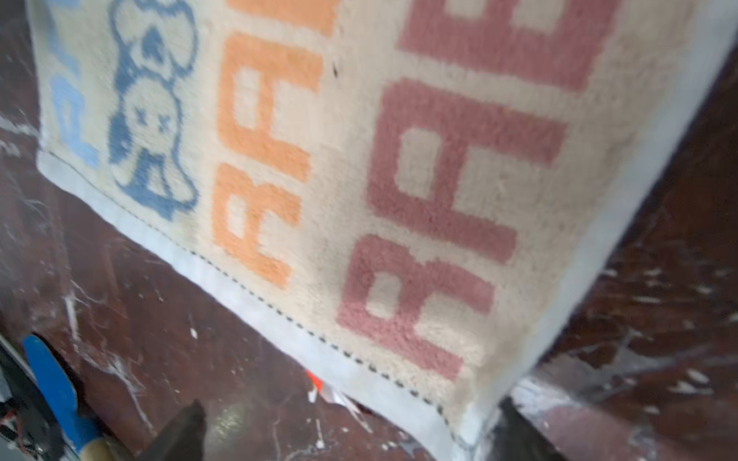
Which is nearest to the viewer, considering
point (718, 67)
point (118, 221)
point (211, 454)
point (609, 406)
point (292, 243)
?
point (718, 67)

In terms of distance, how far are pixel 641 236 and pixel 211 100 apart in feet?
0.432

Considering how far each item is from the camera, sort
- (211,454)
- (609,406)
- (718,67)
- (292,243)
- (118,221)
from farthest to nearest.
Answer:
(211,454) > (118,221) > (292,243) > (609,406) > (718,67)

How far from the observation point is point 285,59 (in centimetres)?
10.9

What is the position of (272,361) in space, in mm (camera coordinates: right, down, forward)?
(-43, 54, 165)

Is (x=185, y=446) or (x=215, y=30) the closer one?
(x=185, y=446)

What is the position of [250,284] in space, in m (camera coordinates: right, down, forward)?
(-0.048, 0.020, 0.148)

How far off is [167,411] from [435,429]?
0.597ft

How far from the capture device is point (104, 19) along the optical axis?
14.4cm

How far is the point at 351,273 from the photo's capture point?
12.2 centimetres

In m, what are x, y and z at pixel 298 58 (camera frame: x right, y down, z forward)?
(-0.021, -0.048, 0.107)

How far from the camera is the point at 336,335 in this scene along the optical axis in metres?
0.132

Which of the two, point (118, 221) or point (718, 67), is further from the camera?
point (118, 221)

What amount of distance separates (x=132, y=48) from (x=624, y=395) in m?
0.197

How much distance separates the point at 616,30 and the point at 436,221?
0.179ft

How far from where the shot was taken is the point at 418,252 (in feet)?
0.357

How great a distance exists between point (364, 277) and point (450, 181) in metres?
0.040

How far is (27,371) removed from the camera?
336 mm

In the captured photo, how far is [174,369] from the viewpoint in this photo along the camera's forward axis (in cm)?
20.8

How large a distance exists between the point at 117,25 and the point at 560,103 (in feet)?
0.536

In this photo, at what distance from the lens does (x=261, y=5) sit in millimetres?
107

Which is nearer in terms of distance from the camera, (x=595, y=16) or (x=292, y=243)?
(x=595, y=16)

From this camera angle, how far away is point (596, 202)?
0.089m
